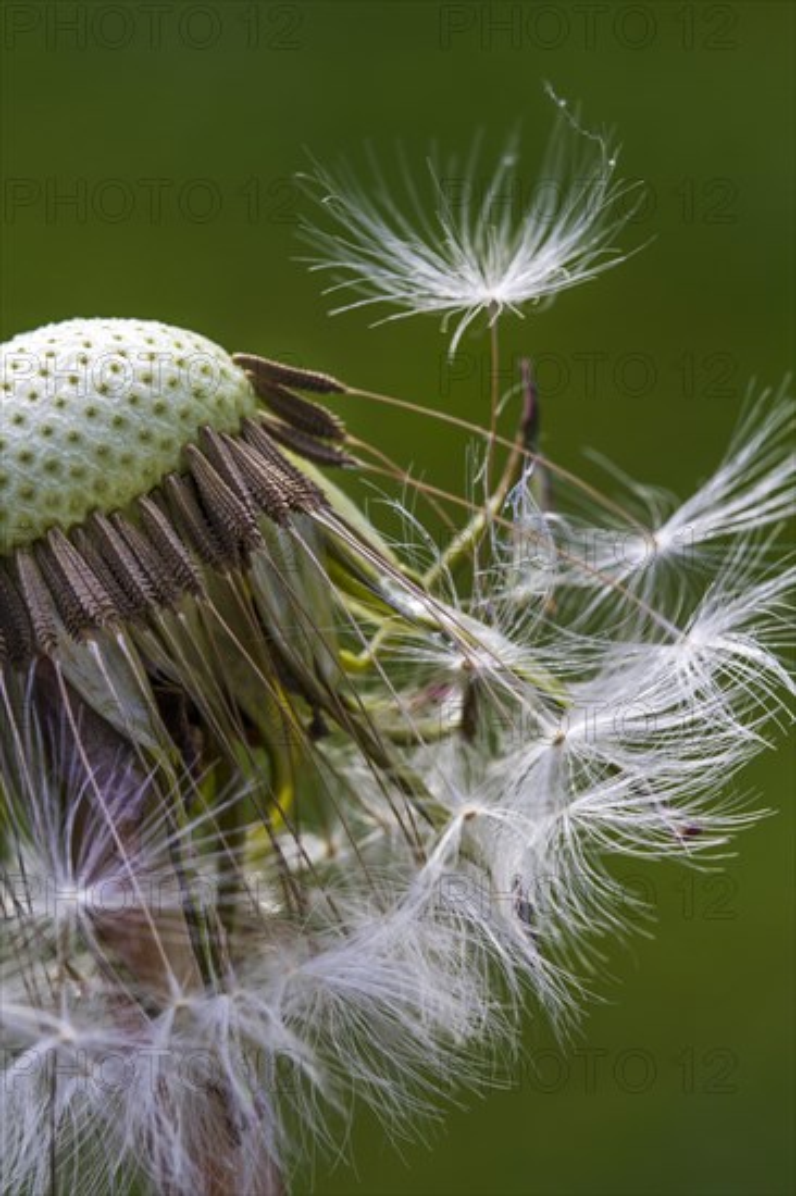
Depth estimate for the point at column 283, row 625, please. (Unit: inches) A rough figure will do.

approximately 4 inches

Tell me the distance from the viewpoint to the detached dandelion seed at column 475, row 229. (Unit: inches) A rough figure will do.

approximately 5 inches

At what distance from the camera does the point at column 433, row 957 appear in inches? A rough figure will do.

approximately 4 inches

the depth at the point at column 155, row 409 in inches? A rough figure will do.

approximately 4 inches

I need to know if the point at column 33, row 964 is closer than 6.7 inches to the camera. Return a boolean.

true

